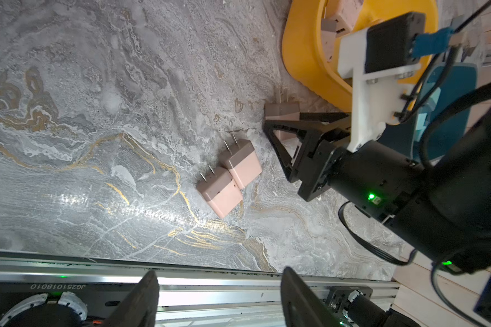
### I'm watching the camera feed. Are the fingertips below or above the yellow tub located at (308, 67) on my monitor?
Below.

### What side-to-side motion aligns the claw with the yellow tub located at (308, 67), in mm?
Right 102 mm.

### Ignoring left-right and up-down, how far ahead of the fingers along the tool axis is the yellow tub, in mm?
About 178 mm.

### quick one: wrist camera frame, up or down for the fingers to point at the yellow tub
Up.

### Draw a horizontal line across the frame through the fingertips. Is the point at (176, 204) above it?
Yes.

